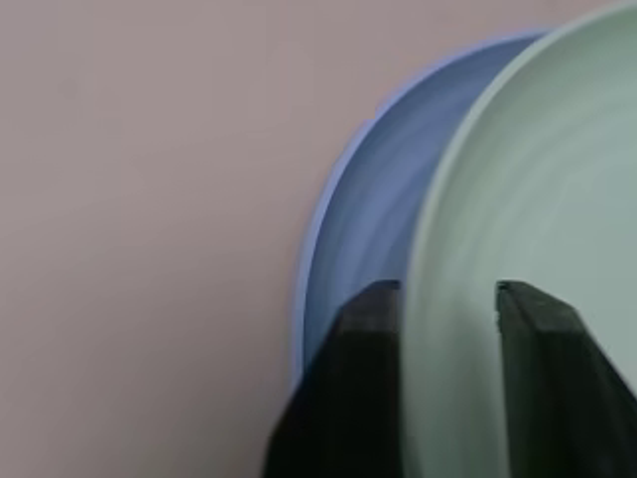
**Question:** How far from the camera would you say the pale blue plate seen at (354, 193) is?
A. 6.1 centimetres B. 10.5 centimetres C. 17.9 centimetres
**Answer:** C.

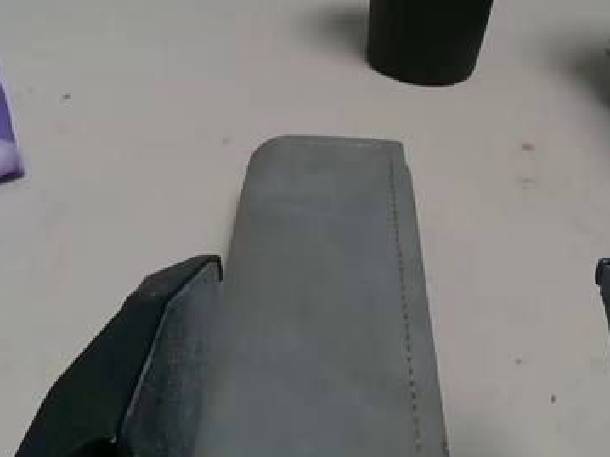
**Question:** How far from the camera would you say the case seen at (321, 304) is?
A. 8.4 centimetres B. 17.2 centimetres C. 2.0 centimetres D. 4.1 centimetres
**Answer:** B.

